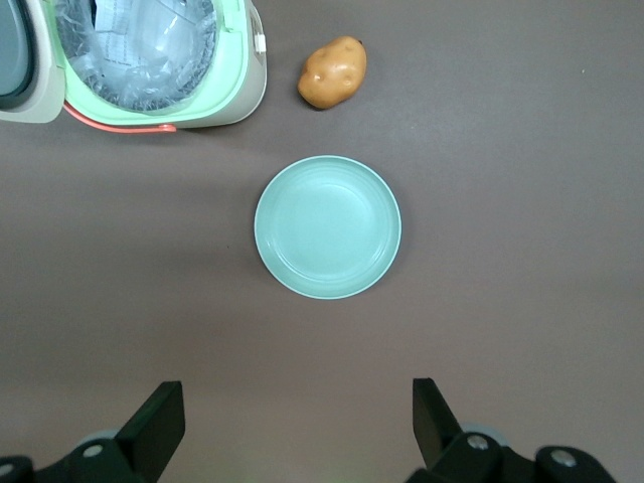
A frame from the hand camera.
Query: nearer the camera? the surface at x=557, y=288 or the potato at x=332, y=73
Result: The potato at x=332, y=73, by the look of it.
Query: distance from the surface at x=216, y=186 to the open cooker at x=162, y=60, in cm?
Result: The distance is about 20.8 cm.
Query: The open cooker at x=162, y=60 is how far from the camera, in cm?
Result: 34.7 cm, roughly.
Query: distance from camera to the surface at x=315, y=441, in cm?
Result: The depth is 61.7 cm.
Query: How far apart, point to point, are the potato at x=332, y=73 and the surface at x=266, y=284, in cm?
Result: About 29.7 cm, straight-line.
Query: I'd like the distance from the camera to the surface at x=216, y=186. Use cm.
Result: About 53.6 cm.
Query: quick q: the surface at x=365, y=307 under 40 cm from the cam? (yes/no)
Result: No.
